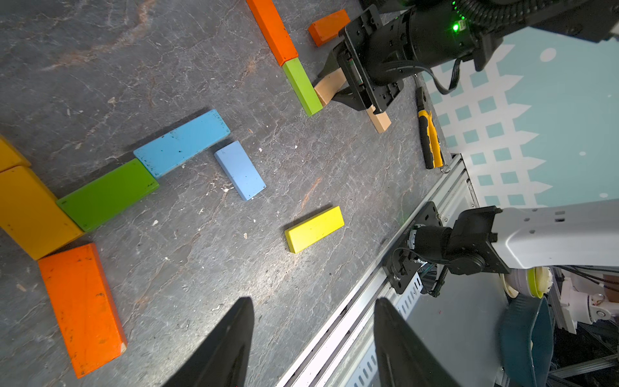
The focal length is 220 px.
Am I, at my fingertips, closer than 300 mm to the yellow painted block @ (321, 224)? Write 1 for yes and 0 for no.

1

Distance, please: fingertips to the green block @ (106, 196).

196 mm

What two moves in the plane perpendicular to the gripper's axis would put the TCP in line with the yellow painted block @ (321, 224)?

13 mm to the right, then 87 mm down

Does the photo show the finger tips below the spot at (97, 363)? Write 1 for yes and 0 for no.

0

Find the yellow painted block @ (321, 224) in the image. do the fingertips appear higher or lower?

lower

